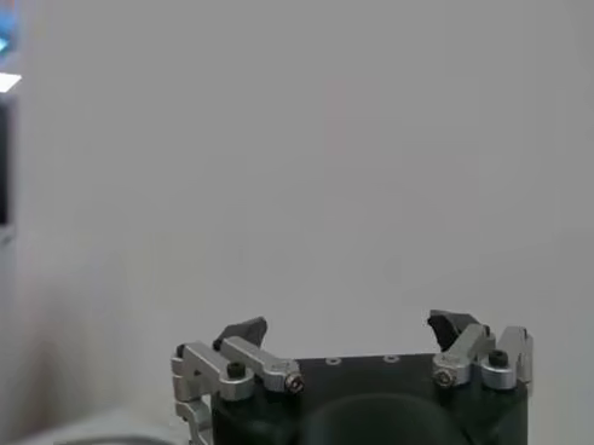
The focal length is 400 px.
What's farther from the viewpoint: the spot at pixel (23, 370) or the spot at pixel (267, 308)? Reply in plain English. -> I think the spot at pixel (23, 370).
How much distance separates the camera from the spot at pixel (289, 188)? A rough figure will do. Reply in plain English. -> Estimated at 55 centimeters.
What distance is the spot at pixel (300, 166) from the camera at? A rough figure will do. Reply in plain English. -> Its depth is about 54 centimeters.
Please report the distance between the lens and the spot at pixel (347, 294). A rough figure will do. Reply in plain English. -> Approximately 48 centimeters.
